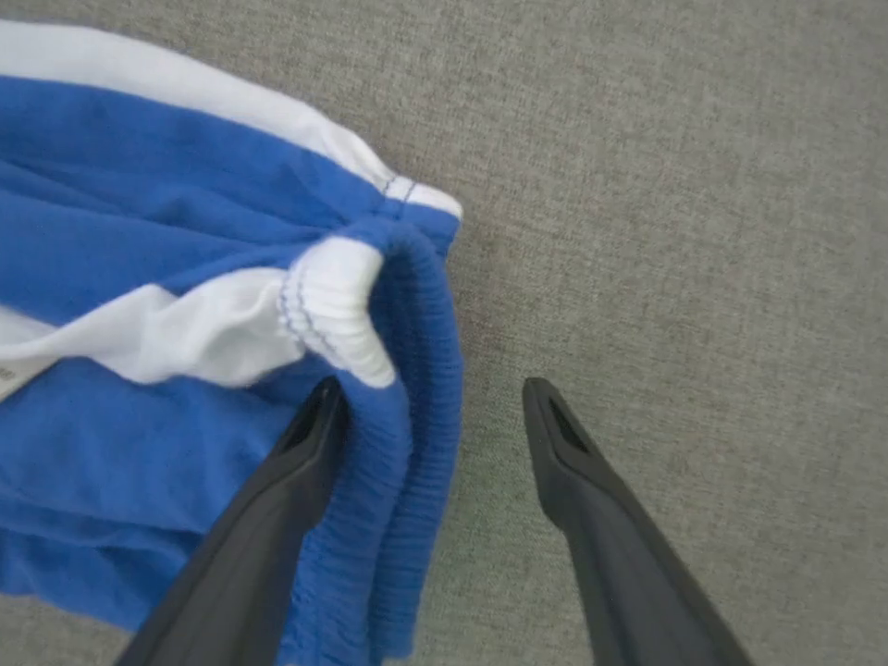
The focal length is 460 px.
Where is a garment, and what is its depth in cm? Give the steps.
Location: (124, 215)
Endpoints: (67, 607), (189, 59)
Span in pixels = sqrt((189 - 67)^2 + (607 - 59)^2) = 561 px
True span: about 13.2 cm
Distance = focal length * true span / span in pixels = 460 * 13.2 / 561 = 10.8 cm
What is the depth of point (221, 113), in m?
0.104
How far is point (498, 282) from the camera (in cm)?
12.5
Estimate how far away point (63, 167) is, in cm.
10.6
